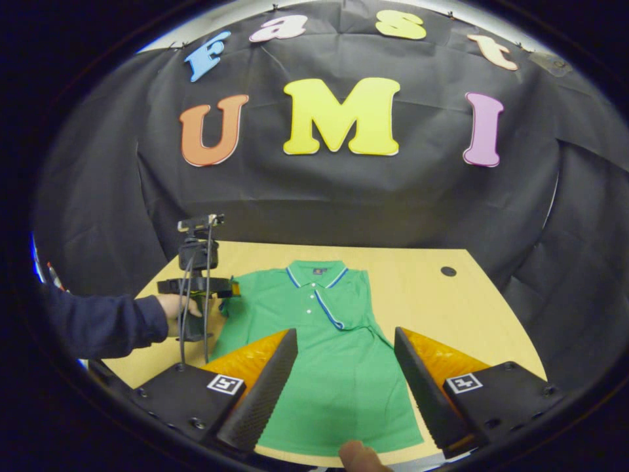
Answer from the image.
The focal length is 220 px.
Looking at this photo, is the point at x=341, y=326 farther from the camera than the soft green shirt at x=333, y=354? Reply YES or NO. YES.
